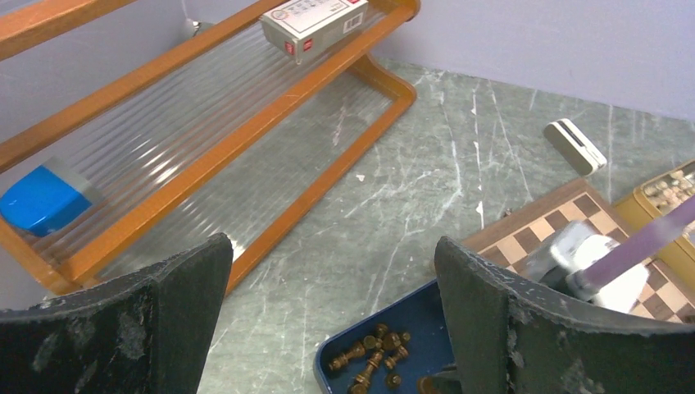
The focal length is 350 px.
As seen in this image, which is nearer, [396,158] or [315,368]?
[315,368]

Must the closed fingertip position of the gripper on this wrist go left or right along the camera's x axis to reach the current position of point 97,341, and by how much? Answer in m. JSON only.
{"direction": "left", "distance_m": 0.043}

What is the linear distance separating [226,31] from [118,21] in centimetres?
22.6

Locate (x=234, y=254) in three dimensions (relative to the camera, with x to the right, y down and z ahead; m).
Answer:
(-0.135, 0.067, 0.427)

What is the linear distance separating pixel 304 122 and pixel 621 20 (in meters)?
0.51

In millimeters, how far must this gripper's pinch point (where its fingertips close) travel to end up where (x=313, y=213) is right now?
325

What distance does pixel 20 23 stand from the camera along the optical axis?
177 mm

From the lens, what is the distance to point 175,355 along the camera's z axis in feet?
0.33

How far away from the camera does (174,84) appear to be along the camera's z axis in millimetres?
377

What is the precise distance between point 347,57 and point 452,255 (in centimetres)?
32.9

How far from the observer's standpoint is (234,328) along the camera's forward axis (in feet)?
1.28

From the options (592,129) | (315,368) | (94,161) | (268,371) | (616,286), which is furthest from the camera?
(592,129)

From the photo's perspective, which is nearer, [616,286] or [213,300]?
[213,300]

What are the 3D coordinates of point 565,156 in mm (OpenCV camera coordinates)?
(361, -71, 577)

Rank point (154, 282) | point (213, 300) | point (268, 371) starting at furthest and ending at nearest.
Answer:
point (268, 371) > point (213, 300) > point (154, 282)

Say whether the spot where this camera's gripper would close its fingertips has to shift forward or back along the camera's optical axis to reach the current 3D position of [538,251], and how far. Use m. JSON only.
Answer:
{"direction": "forward", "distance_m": 0.040}

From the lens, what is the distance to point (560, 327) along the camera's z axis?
6.1 centimetres

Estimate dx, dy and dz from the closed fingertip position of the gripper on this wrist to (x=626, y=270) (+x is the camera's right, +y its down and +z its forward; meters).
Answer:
(0.128, 0.014, 0.003)

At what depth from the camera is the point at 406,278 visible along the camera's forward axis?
1.456ft

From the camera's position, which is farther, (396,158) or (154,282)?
(396,158)

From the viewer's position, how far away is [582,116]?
63.8 cm

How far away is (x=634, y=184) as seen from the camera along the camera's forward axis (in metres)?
0.57

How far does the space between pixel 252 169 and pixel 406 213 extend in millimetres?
221

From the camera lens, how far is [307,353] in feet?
1.27

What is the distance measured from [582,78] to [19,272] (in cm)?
87.0

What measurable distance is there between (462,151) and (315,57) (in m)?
0.28

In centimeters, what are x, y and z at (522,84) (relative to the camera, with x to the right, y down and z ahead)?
(33.0, -21.4, 65.9)
